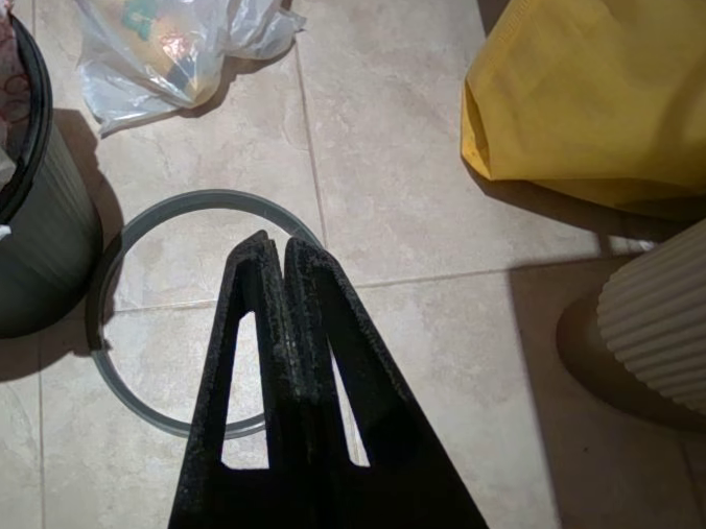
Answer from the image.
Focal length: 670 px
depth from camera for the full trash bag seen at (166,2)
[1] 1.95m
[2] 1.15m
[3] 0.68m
3
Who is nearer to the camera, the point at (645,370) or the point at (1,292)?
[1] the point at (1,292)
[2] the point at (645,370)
1
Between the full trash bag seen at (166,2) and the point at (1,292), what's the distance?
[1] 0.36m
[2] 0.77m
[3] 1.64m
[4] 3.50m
1
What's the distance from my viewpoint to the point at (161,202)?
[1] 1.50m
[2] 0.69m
2
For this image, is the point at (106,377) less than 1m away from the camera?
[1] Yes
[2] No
1
